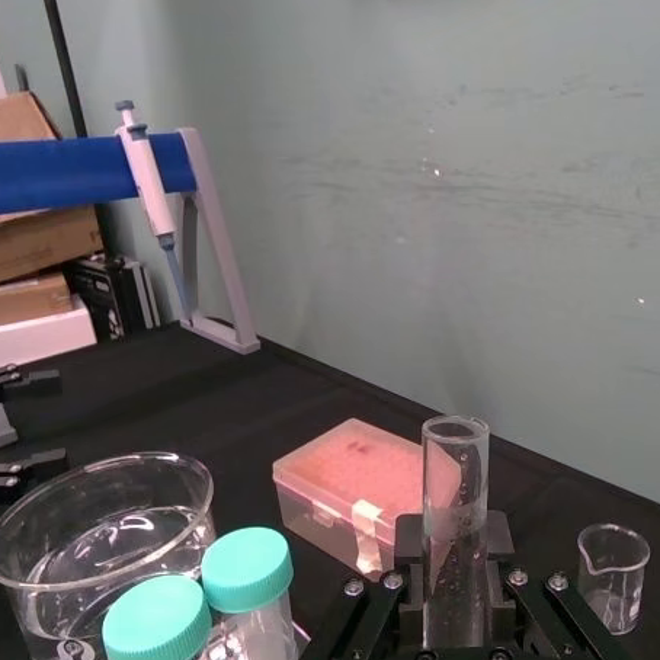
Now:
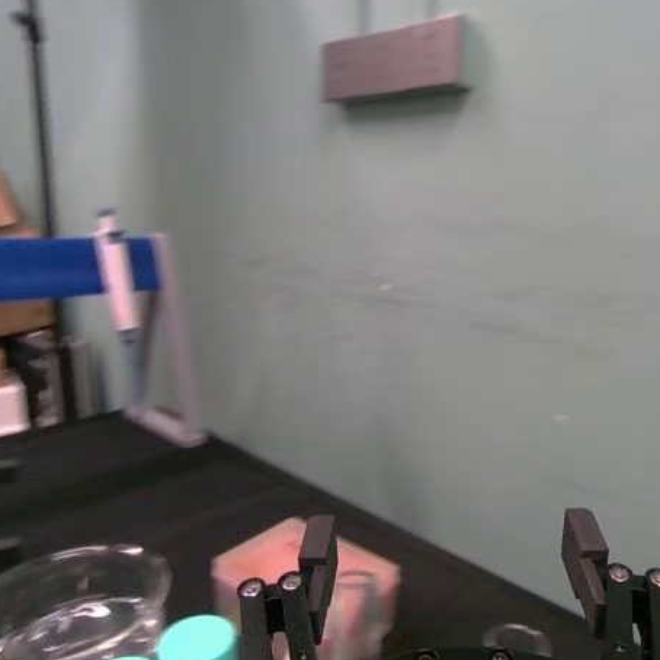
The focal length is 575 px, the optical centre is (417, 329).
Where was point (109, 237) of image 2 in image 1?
[131, 133]
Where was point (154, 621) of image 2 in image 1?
[204, 528]
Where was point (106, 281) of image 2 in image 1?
[136, 182]
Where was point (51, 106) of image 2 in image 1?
[70, 14]
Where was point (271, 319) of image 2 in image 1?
[318, 219]
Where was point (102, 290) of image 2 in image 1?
[134, 193]
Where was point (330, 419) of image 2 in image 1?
[388, 320]
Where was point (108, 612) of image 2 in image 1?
[153, 523]
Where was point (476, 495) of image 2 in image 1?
[547, 389]
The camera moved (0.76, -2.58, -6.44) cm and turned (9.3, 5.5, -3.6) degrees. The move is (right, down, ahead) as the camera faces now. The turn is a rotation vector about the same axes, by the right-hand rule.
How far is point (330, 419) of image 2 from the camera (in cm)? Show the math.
In image 1: (388, 320)
Lens distortion: small
With the camera's turn undone = (388, 320) rotated by (-9.3, -5.5, 3.6) degrees = (329, 411)
Parallax in y = 411 − 419 = -8 px, too small to triangulate
Depth by eye ≈ 106.9 cm
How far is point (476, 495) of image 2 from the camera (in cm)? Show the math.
In image 1: (547, 389)
Lens distortion: small
With the camera's turn undone = (547, 389) rotated by (-9.3, -5.5, 3.6) degrees = (486, 491)
Parallax in x = 486 − 476 = 10 px
Pixels from centre = 486 − 417 = 69 px
Depth = (focal length × move right − pixels from centre × move ahead) ÷ parallax = (575 × 0.76 − 69 × (-6.44)) ÷ 10 = (437 − (-444.36)) ÷ 10 = 881.36 ÷ 10 = 88.1 cm
